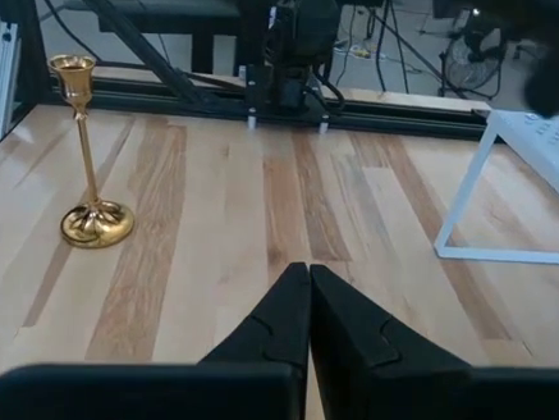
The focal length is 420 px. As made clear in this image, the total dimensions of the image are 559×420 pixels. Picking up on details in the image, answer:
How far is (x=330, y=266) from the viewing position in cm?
39.1

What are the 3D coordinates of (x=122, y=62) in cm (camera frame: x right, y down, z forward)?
(-26.9, -25.3, 70.3)

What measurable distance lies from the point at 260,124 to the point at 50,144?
0.277 m

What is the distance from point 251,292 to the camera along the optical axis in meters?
0.352

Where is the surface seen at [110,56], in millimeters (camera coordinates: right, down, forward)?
(-289, -261, 702)

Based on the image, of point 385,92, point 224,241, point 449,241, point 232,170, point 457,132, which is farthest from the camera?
point 385,92

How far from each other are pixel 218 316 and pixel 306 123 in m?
0.365

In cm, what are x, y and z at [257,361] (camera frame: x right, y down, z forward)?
(-0.3, 2.1, 5.8)

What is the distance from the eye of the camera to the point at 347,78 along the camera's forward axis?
3111 mm

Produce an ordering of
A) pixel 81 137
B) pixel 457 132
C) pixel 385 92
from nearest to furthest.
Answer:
1. pixel 81 137
2. pixel 457 132
3. pixel 385 92

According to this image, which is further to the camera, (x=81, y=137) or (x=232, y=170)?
(x=232, y=170)

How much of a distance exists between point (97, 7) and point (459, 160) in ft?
1.722

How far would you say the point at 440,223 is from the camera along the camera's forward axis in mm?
469

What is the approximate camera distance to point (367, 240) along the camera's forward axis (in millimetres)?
429

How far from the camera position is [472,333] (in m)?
0.348

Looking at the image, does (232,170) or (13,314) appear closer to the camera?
(13,314)

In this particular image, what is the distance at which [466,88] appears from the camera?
11.036 feet

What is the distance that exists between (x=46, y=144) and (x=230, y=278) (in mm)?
308

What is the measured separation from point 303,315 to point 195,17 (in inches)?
36.26

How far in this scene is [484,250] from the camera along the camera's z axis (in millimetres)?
438

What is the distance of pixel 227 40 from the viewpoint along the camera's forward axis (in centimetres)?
93.4

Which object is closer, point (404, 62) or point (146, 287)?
point (146, 287)

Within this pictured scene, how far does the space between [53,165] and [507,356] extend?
0.484 m
